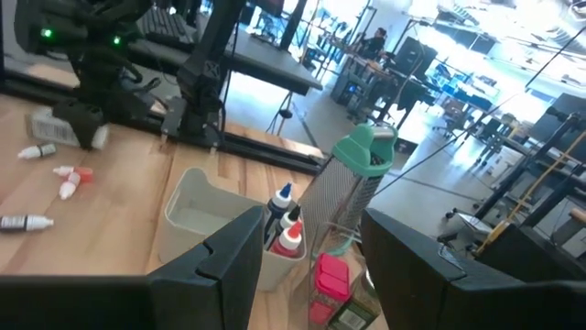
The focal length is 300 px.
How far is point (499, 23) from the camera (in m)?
4.451
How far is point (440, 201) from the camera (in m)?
3.556
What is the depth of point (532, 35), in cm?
433.2
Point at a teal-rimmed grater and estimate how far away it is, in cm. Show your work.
Position in the image: (336, 197)
Opposite edges: (322, 166), (371, 198)
Size in pixels = √((371 − 322)² + (198 − 166)²) = 59 px
Physical size ≈ 10.6 cm
Distance from the camera = focal length × physical size / size in pixels = 300 × 10.6 / 59 = 53.9 cm
